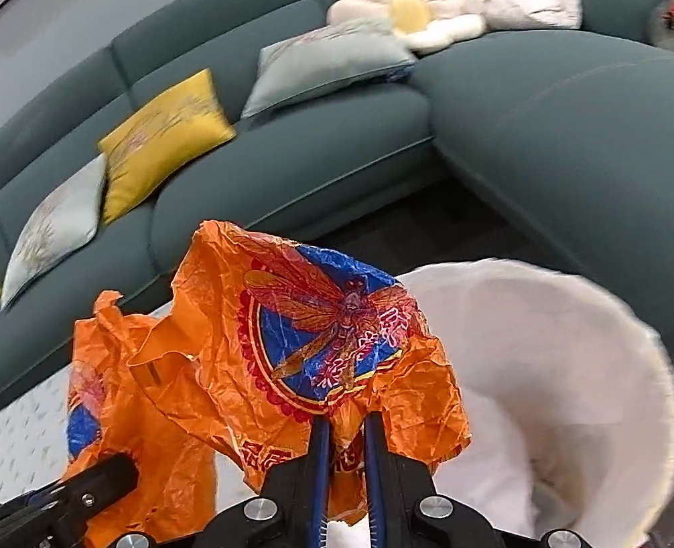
Query: How much more distant than the white bag seen at (579, 345) is the curved teal fabric sofa seen at (614, 158) (cm)? Leave out the unit.
Result: 16.6
Query: in the picture how much farther away the point at (29, 244) is than the point at (63, 457)
[cm] Leave out the unit.
Result: 58.3
Query: camera to the point at (551, 327) distance pls
[cm] Leave out the unit.
Result: 30.7
Query: camera to the point at (650, 435) distance pls
[cm] Leave out the unit.
Result: 18.7
Query: I'd like to know the distance between the point at (551, 327) and the curved teal fabric sofa seen at (614, 158). [cm] Leave out the unit.
Result: 32.0
Query: Seen from the camera, which is farther off, the point at (95, 463) or the point at (49, 398)?
Result: point at (49, 398)
Query: Distance of the white bag seen at (579, 345) relative to the point at (95, 463) (cm)? Leave out the unit.
Result: 33.6
